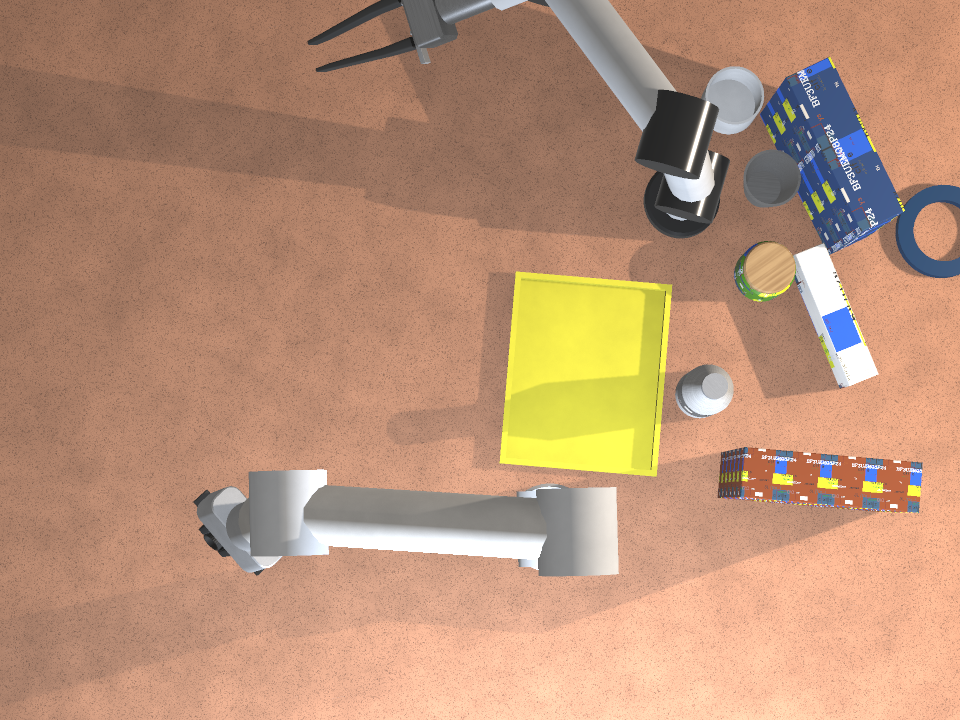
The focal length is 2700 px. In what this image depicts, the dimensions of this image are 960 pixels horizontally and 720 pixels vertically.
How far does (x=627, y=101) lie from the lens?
2848mm

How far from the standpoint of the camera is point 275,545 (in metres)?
2.81

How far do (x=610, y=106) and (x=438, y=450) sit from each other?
480 millimetres

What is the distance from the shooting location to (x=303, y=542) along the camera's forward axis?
2.81 m

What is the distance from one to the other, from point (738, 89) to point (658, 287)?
270 millimetres

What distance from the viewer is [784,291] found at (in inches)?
128.83

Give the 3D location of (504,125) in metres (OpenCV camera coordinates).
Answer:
(0.031, -0.293, 3.373)

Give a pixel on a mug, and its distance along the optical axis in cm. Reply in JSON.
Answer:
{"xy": [734, 98], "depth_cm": 337.0}

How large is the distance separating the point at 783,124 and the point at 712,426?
38.9cm

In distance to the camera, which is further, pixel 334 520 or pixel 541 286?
pixel 541 286

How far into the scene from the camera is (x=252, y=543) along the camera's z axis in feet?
9.29

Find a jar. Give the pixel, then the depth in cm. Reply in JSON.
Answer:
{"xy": [765, 271], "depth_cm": 325.4}

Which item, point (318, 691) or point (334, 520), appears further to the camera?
point (318, 691)

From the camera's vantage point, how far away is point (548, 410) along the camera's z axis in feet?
10.99

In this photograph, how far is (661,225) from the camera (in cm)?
333.1

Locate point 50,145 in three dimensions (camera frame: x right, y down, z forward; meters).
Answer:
(-0.536, -0.268, 3.372)

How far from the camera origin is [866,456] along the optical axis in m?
3.35

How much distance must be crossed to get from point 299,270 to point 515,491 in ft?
1.26
